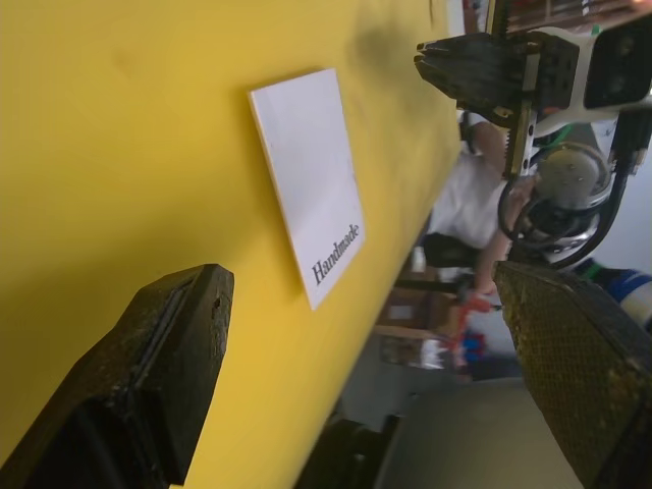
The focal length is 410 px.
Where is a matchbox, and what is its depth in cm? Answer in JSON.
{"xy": [310, 178], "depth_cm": 16.5}
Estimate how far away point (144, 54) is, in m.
0.106
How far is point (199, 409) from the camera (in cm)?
7.5
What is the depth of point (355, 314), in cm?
22.4
